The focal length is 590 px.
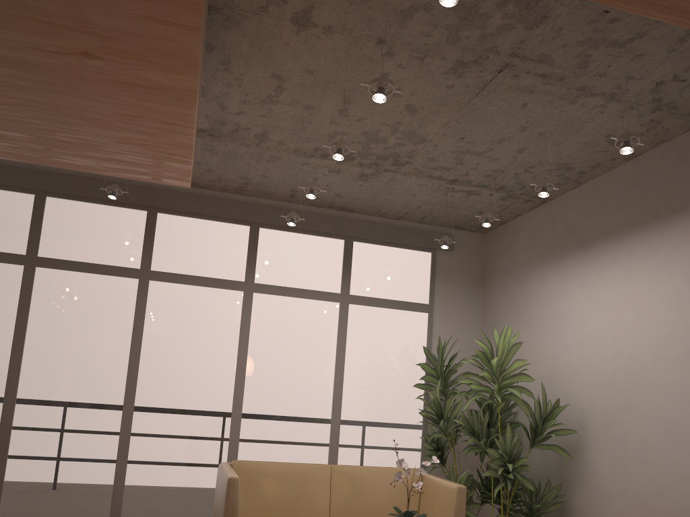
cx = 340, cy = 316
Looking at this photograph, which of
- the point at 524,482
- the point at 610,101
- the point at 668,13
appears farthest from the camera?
the point at 524,482

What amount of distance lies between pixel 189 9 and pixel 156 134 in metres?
1.10

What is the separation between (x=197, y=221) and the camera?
6020 mm

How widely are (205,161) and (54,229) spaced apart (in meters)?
1.63

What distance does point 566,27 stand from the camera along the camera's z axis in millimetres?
3146

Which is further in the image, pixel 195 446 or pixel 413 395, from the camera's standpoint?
pixel 413 395

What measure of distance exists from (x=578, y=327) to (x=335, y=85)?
9.42 feet

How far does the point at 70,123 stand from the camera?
2.95m

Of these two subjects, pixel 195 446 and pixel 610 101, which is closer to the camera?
pixel 610 101

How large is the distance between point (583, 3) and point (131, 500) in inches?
206

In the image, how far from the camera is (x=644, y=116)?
4.00 m

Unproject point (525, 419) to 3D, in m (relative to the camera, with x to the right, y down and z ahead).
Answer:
(1.77, 0.99, 5.69)

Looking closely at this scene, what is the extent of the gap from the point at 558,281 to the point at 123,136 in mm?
3947

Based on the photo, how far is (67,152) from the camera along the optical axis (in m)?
3.33

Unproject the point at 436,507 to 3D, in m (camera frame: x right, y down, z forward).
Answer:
(0.76, 1.51, 4.67)

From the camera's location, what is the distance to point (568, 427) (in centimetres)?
507

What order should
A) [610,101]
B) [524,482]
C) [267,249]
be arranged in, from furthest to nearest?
[267,249]
[524,482]
[610,101]

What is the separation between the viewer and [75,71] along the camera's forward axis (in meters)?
2.45

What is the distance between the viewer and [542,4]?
2985 millimetres

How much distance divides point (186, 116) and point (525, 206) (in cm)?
401

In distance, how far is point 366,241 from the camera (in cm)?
647

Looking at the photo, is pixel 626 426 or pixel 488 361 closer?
pixel 626 426

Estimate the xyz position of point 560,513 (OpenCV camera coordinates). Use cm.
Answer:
(186, 168, 505)
